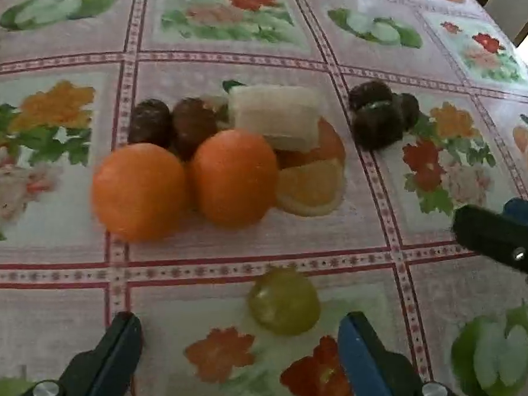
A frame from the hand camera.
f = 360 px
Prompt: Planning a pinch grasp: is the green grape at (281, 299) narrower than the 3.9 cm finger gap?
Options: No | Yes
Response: Yes

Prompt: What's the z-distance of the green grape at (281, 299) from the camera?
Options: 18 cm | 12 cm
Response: 12 cm

